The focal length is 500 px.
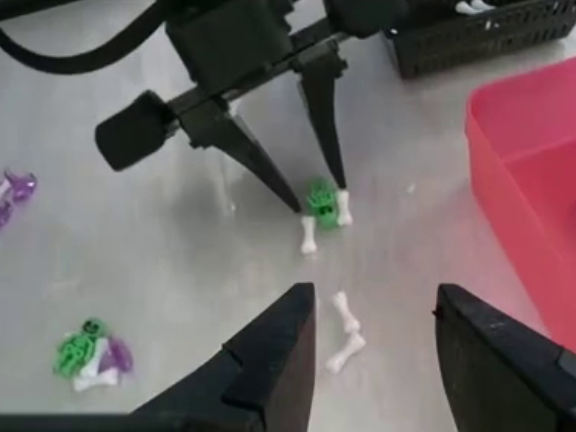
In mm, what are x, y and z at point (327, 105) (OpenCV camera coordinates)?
(24, -64, 289)

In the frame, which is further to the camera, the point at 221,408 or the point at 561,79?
the point at 561,79

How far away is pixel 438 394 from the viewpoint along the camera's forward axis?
24.5 cm

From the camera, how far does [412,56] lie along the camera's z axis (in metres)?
0.34

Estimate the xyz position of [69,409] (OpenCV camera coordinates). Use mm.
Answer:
(-118, 106, 283)

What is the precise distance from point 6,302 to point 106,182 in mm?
100

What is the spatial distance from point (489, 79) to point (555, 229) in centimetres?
13.1

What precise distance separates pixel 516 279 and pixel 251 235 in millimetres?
161

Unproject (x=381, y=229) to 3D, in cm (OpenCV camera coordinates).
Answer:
(5.8, 0.8, 30.2)

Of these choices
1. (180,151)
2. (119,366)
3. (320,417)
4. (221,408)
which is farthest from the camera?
(180,151)

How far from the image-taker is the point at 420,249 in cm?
28.9

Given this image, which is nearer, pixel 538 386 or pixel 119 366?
pixel 538 386

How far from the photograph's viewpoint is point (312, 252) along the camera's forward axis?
0.997 feet

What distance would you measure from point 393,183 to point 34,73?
33.7 cm

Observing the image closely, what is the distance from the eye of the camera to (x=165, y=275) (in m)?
0.32

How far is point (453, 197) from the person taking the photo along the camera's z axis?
11.97 inches

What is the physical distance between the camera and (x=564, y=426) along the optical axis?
0.06 m

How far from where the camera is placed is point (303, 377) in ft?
0.27

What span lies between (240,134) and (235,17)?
7.1cm

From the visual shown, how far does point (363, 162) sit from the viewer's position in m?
0.33

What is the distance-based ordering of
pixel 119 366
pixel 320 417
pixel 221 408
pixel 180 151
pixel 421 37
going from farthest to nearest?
pixel 180 151
pixel 421 37
pixel 119 366
pixel 320 417
pixel 221 408

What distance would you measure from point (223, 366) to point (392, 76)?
1.109 feet
